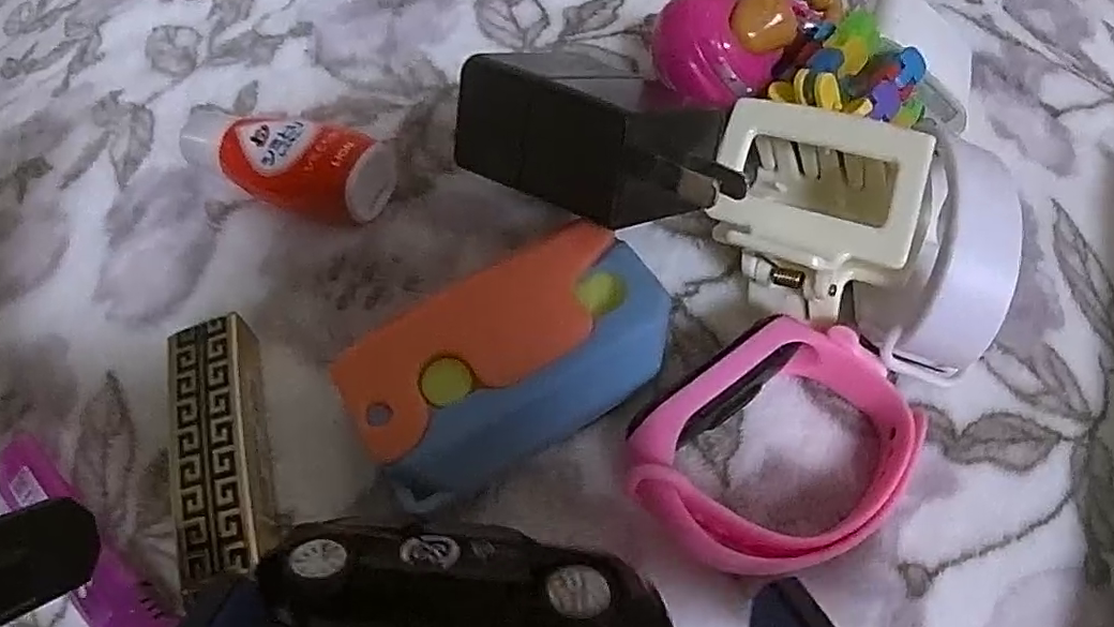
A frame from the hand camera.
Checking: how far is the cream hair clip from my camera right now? The camera is 134 mm from the cream hair clip.
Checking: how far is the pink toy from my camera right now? The camera is 147 mm from the pink toy.
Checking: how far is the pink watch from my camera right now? The camera is 134 mm from the pink watch.
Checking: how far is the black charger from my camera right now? The camera is 130 mm from the black charger.
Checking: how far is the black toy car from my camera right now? The camera is 102 mm from the black toy car.
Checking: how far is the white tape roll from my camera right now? The camera is 103 mm from the white tape roll.
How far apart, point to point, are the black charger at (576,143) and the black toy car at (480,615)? Straight line: 94 mm.
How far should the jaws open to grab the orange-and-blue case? 39 mm wide.
